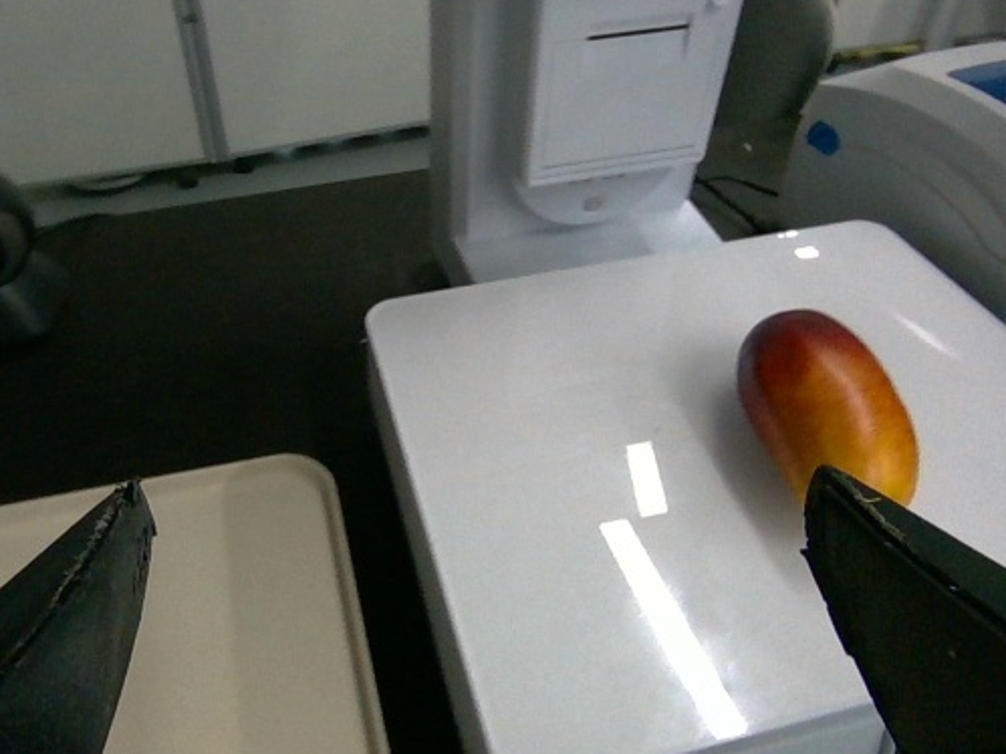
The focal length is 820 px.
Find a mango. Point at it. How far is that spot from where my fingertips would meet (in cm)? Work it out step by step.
Where the fingertips would meet: at (473, 495), depth ≈ 10.0 cm
Mango: at (827, 400), depth ≈ 35.2 cm
Forward = object depth - fingertip depth = 35.2 - 10.0 = 25.2 cm
Right of the fingertips ≈ 17.6 cm
Down from the fingertips ≈ 1.6 cm
Total distance = √(forward² + right² + down²) = √(25.2² + 17.6² + 1.6²) = 30.8 cm
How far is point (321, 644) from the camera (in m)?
0.416
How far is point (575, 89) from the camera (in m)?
0.473
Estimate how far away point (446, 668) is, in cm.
35.5
